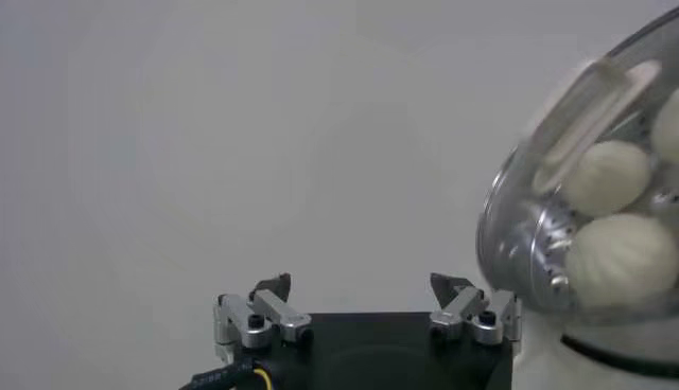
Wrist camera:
The point at (x=504, y=33): more than 78 cm from the lens or not? True or false?
false

The point at (x=516, y=19): more than 27 cm from the lens or not? True or false?
true

The point at (x=171, y=136): more than 110 cm from the lens or not? True or false?
false

The point at (x=271, y=113): more than 30 cm from the lens or not? True or false?
true

The point at (x=384, y=244): more than 100 cm from the lens or not? True or false?
false

